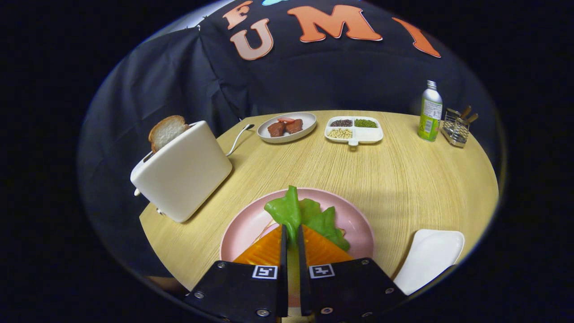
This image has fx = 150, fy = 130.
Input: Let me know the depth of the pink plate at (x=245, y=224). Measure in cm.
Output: Roughly 21.3 cm.
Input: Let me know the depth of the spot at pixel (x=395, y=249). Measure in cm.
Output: Roughly 13.3 cm.
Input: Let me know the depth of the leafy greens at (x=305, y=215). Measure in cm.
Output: Roughly 17.0 cm.
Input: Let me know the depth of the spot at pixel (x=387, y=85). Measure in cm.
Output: Roughly 43.0 cm.
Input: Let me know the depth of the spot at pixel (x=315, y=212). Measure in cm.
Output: Roughly 18.2 cm.
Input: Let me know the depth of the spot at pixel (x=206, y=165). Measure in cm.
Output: Roughly 28.8 cm.
